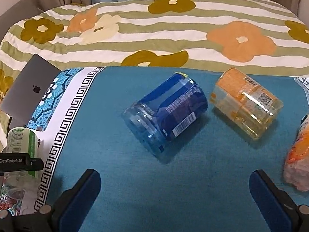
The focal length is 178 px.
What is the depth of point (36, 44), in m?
0.734
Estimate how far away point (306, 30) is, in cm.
62.0
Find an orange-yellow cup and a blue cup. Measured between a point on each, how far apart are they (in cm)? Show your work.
Orange-yellow cup: pixel (245, 103), depth ≈ 18.3 cm
Blue cup: pixel (167, 113), depth ≈ 18.1 cm
Difference across the image ≈ 8.6 cm
Depth difference = 18.3 - 18.1 = 0.2 cm
Straight-line distance = √(difference across the image² + depth difference²) = √(8.6² + 0.2²) = 8.6 cm
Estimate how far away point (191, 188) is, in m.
0.193
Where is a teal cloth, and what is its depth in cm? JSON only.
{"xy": [173, 213], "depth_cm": 18.0}
